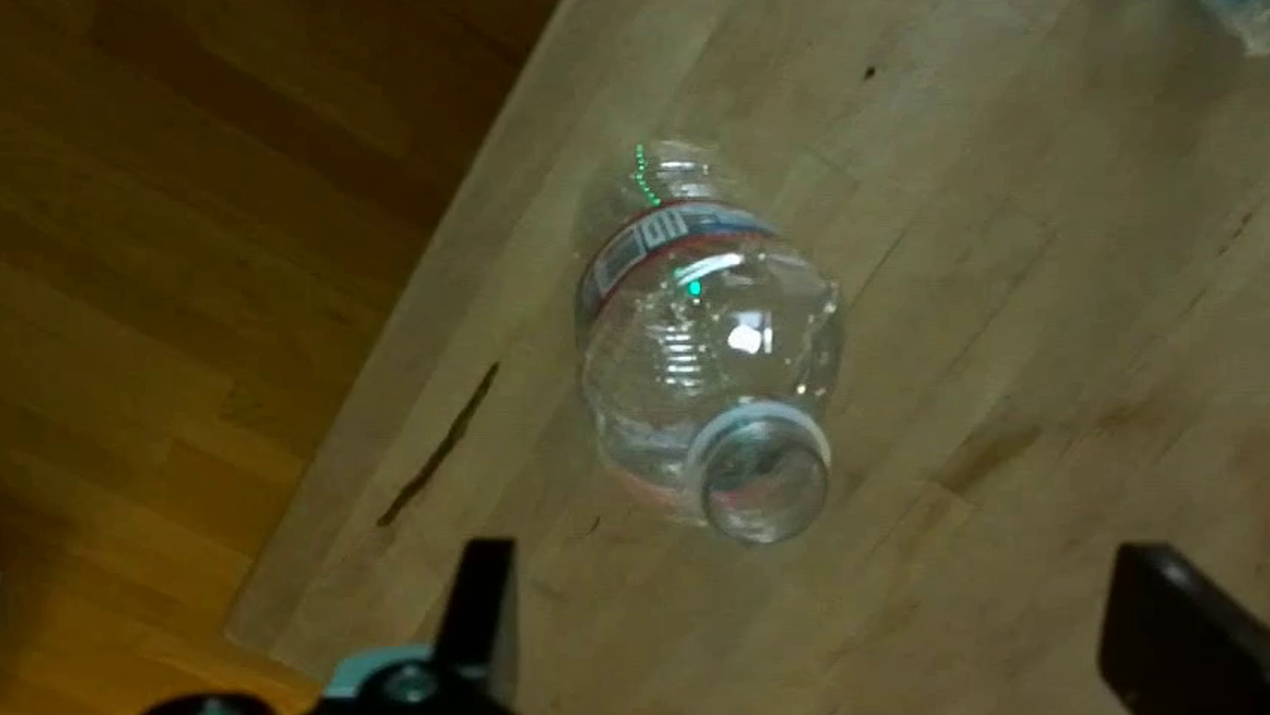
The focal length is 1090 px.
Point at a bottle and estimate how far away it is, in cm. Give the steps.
Pixel: (708, 303)
Edge pixels: (580, 333), (839, 351)
Size in the image = √((839 - 580)² + (351 - 333)²) = 260 px
Real size ≈ 5.9 cm
Distance from the camera = focal length · real size / size in the image = 1090 · 5.9 / 260 = 24.7 cm
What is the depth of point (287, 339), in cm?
135.5
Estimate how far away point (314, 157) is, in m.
1.257
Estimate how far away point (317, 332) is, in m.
1.352
